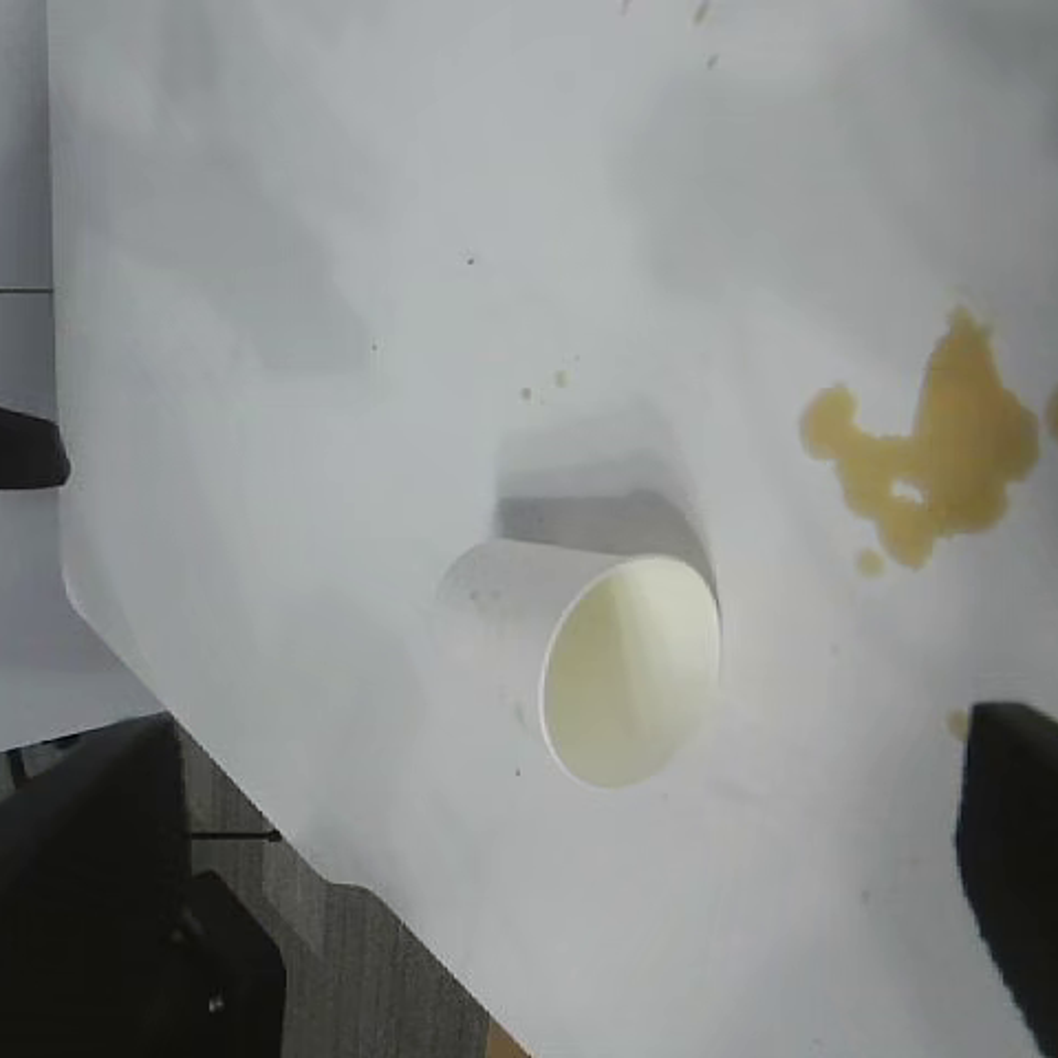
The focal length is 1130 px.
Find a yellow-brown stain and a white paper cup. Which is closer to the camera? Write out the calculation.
Yellow-brown stain: pixel (973, 446), depth ≈ 28.4 cm
White paper cup: pixel (596, 644), depth ≈ 39.5 cm
Comparison: 28.4 < 39.5
Closer: yellow-brown stain
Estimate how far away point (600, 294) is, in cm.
37.8
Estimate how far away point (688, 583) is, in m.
0.362
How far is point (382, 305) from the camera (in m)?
0.478
